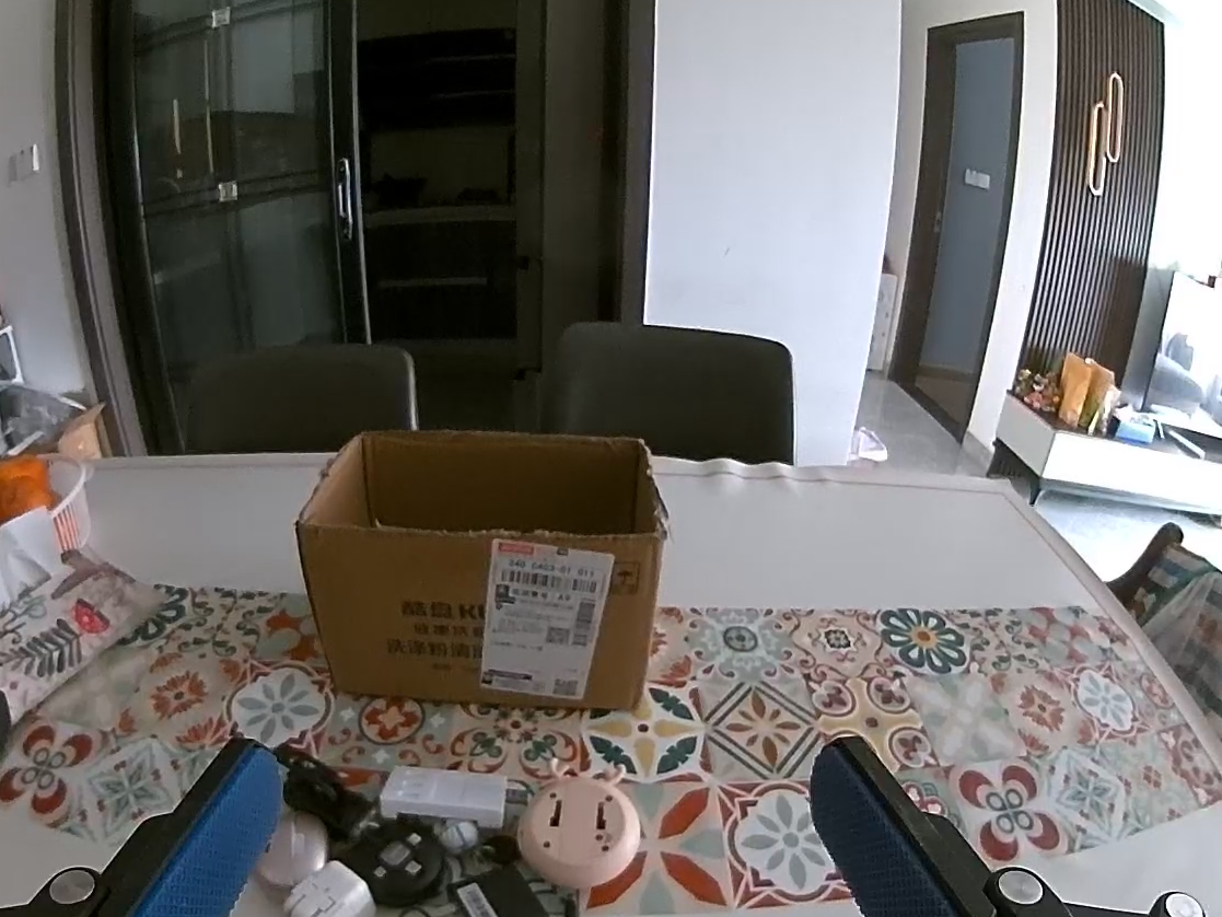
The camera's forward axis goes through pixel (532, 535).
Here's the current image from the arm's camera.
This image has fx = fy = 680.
[request] Relative to the camera, where is the white plug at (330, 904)? Axes are x right, y down, z forward; units are cm.
[reply] (-11.3, 18.6, 31.1)
[request] How is the round pink gadget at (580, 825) positioned relative to the camera? Give its x, y, z in cm, where the axes are x right, y down, z forward.
[reply] (2.1, 15.8, 37.0)
